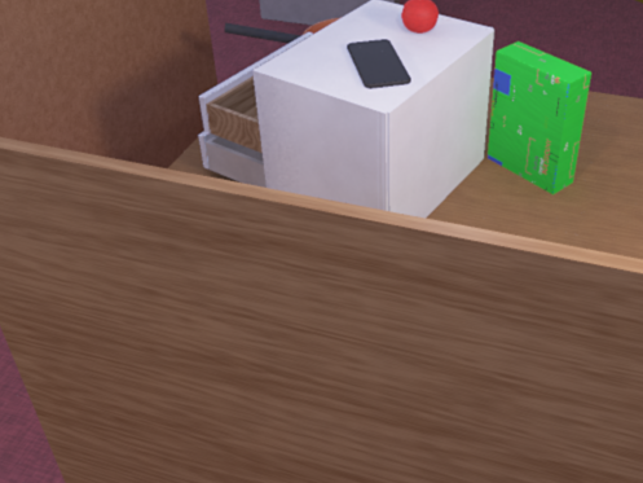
[INFO] pixel (465, 44) depth estimate (centimeters): 126
[INFO] the box near (537, 115) distance from pixel (246, 347) (centimeters): 66
[INFO] the box near (537, 115) depth from viewpoint (centimeters): 132
[INFO] distance the phone near (378, 64) to pixel (511, 144) (centimeters): 34
[INFO] closer: pixel (511, 144) or the phone near (378, 64): phone near (378, 64)
[INFO] pixel (542, 187)–pixel (329, 189) distance (centimeters): 41
